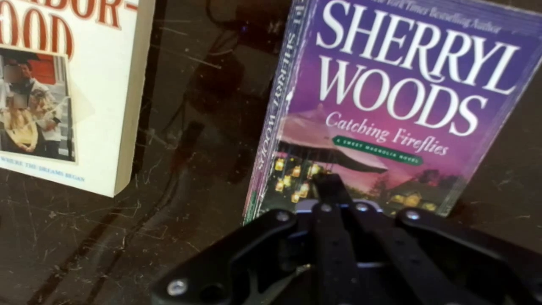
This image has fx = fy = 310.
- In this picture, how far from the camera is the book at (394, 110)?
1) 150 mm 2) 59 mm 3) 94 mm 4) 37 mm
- 1)
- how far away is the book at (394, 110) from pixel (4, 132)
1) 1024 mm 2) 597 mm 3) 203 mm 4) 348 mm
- 3)
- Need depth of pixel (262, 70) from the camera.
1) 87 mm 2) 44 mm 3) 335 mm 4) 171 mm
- 4)
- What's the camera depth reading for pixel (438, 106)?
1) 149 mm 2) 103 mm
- 1)
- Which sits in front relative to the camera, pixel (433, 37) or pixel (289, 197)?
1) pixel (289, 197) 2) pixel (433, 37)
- 2)
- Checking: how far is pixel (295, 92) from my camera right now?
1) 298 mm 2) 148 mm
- 2)
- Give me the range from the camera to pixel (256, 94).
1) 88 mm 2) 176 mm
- 2)
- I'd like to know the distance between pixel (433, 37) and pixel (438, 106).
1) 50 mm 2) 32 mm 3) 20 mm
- 2)
